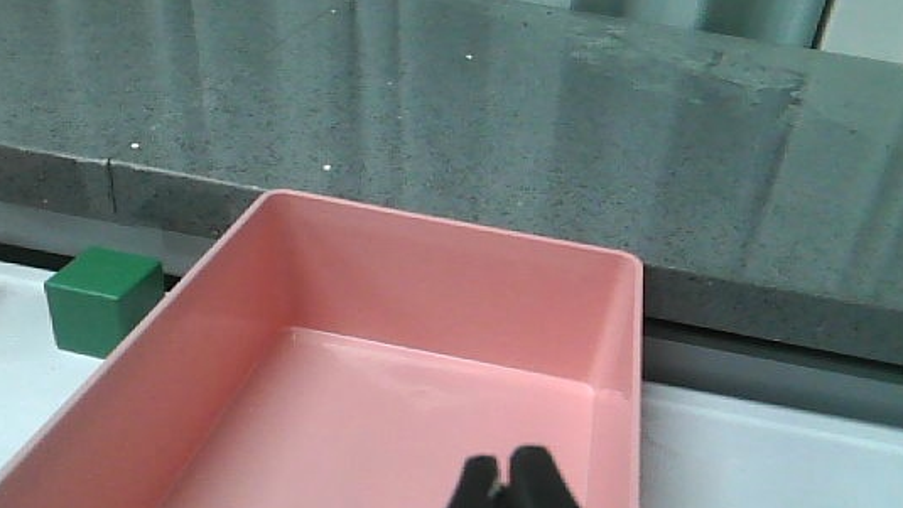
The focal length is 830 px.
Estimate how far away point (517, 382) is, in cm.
54.8
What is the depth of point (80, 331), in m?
0.516
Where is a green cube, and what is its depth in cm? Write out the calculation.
Location: (107, 289)
Endpoints: (56, 338), (139, 254)
Apparent size = sqrt((139 - 56)^2 + (338 - 254)^2) = 118 px
True size ≈ 7.1 cm
Distance from the camera = focal length * true size / apparent size = 830 * 7.1 / 118 = 49.9 cm
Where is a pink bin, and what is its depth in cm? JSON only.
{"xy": [227, 500], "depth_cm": 43.3}
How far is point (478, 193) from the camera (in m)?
0.577
